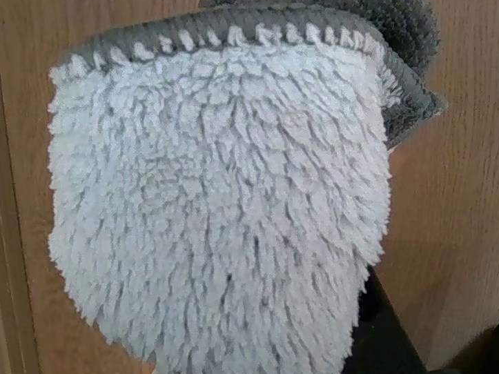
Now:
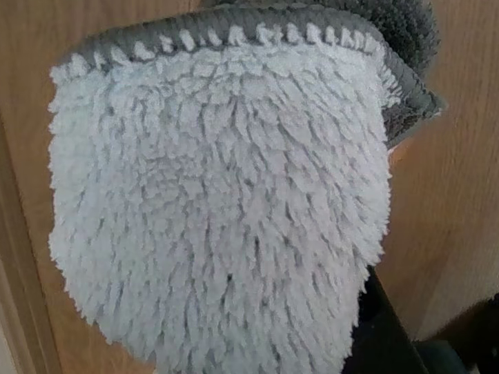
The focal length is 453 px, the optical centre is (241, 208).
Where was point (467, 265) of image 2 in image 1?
[471, 287]
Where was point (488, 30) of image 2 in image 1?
[468, 46]
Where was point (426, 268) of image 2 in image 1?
[429, 292]
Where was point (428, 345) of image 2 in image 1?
out of view
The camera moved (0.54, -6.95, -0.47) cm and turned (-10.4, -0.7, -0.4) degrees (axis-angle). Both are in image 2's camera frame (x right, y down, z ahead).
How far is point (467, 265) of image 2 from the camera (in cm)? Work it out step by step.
Same point in image 1: (471, 287)
Lens distortion: small
Without the rotation = (471, 287) rotated by (10.4, 0.7, 0.4) degrees = (474, 206)
Shift in y = 206 - 265 = -59 px
Pixels from centre = 206 - 208 = -2 px
Depth = (focal length · move down - pixels from centre · move ahead) / shift = (453 · (-6.95) - (-2) · (-0.47)) / (-59) = (-3148.35 - 0.94) / (-59) = -3149.29 / (-59) = 53.4 cm
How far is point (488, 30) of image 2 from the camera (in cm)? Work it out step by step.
Same point in image 1: (468, 46)
Lens distortion: small
Without the rotation = (468, 46) rotated by (10.4, 0.7, 0.4) degrees = (497, -54)
Shift in y = -54 - 30 = -84 px
Pixels from centre = -54 - 208 = -262 px
Depth = (focal length · move down - pixels from centre · move ahead) / shift = (453 · (-6.95) - (-262) · (-0.47)) / (-84) = (-3148.35 - 123.14) / (-84) = -3271.49 / (-84) = 38.9 cm
